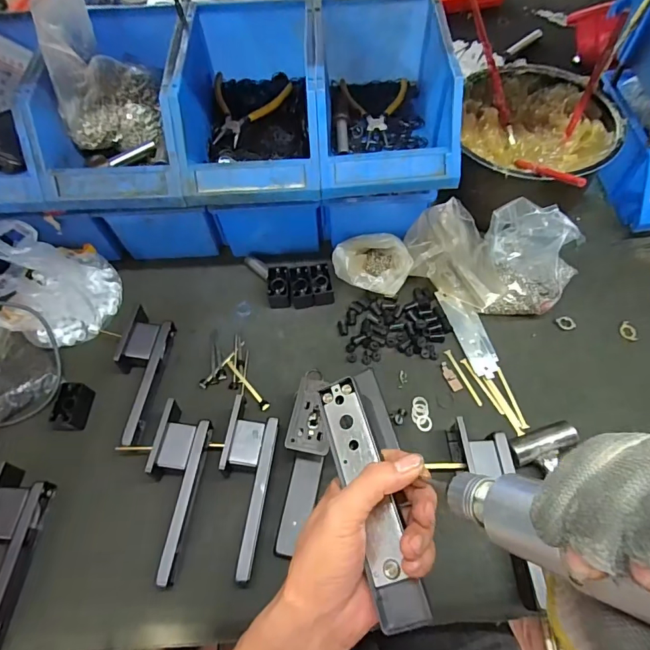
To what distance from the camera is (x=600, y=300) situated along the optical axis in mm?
596

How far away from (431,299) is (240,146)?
1.062 feet

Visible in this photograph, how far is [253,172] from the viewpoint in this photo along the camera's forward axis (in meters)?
0.48

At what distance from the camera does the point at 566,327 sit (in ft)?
1.88

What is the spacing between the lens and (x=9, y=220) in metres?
0.52

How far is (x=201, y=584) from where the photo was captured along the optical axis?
0.46 m

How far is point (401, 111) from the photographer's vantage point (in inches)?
23.10

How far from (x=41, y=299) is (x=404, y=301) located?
18.95 inches

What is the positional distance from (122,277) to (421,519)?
0.57 m

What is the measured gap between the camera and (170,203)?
493 mm

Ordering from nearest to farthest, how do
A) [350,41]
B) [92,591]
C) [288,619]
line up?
[288,619] < [92,591] < [350,41]

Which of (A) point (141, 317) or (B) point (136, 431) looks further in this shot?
(A) point (141, 317)

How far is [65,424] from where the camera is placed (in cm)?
52.9

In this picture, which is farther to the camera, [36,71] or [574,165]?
[574,165]

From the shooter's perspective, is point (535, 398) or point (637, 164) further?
point (637, 164)

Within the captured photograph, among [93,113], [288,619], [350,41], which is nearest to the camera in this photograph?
[288,619]

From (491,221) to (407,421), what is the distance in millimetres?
283

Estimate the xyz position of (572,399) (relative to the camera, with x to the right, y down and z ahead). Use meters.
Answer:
(0.300, 0.090, 0.519)

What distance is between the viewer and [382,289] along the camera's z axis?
594mm

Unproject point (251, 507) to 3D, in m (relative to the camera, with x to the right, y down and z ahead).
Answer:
(-0.077, 0.192, 0.456)

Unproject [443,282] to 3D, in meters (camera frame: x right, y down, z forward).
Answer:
(0.164, -0.059, 0.597)

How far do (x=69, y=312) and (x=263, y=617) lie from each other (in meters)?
0.49

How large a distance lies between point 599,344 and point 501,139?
31.8cm
